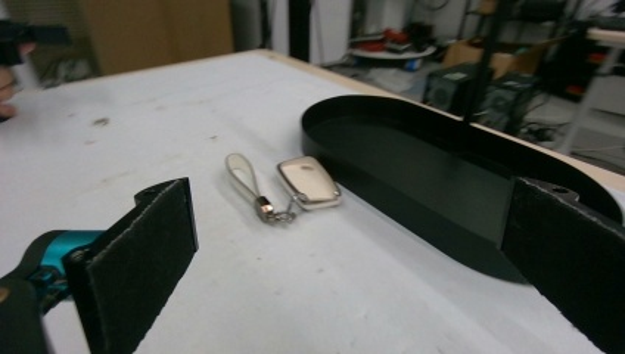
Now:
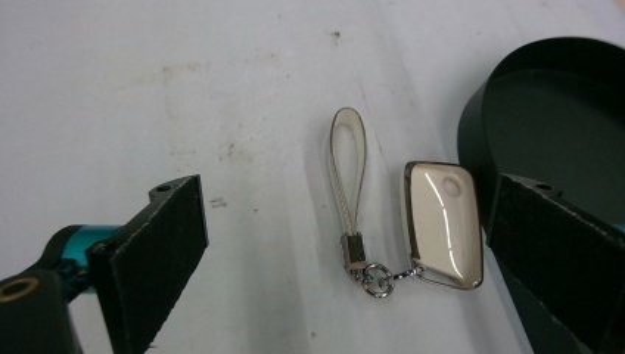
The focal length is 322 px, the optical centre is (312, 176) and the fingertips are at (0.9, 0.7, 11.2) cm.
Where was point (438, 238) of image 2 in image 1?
[309, 186]
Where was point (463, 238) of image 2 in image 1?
[323, 184]
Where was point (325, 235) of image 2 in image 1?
[245, 214]
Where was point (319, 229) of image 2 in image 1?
[240, 213]
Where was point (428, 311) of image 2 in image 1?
[323, 223]
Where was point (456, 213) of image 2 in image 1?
[315, 176]
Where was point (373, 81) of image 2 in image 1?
[244, 148]
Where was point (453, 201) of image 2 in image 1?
[310, 172]
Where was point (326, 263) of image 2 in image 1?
[251, 225]
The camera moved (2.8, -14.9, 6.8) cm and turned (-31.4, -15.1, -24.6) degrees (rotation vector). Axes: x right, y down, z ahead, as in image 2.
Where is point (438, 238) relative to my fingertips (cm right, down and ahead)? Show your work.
Match in image 1: (309, 186)
Lens distortion: small
With the camera's turn undone = (309, 186) rotated by (31.4, 15.1, 24.6) degrees = (440, 13)
Parallax in y = 13 - 238 = -225 px
Pixels from centre = 13 - 176 = -163 px
Depth = (focal length · move down - pixels from centre · move ahead) / parallax = (322 · (-14.9) - (-163) · 6.8) / (-225) = (-4797.8 - (-1108.4)) / (-225) = -3689.4 / (-225) = 16.4 cm
Right of the camera = (x - centre x) · depth / focal length = (438 - 312) · 16.4 / 322 = 6.4 cm
Down from the camera = (y - centre y) · depth / focal length = (238 - 176) · 16.4 / 322 = 3.2 cm
From the fingertips = (right, down, depth) - fingertips = (6.4, 3.2, 16.4) - (0.9, 0.7, 11.2) = (5.5, 2.5, 5.2) cm
Between the fingers? no
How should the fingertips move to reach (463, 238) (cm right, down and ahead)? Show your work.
Match in image 1: (323, 184)
Lens distortion: small
With the camera's turn undone = (323, 184) rotated by (31.4, 15.1, 24.6) degrees = (457, 17)
Parallax in y = 17 - 238 = -221 px
Pixels from centre = 17 - 176 = -159 px
Depth = (focal length · move down - pixels from centre · move ahead) / parallax = (322 · (-14.9) - (-159) · 6.8) / (-221) = (-4797.8 - (-1081.2)) / (-221) = -3716.6 / (-221) = 16.8 cm
Right of the camera = (x - centre x) · depth / focal length = (463 - 312) · 16.8 / 322 = 7.9 cm
Down from the camera = (y - centre y) · depth / focal length = (238 - 176) · 16.8 / 322 = 3.2 cm
From the fingertips = (right, down, depth) - fingertips = (7.9, 3.2, 16.8) - (0.9, 0.7, 11.2) = (7.0, 2.5, 5.6) cm
Between the fingers? no
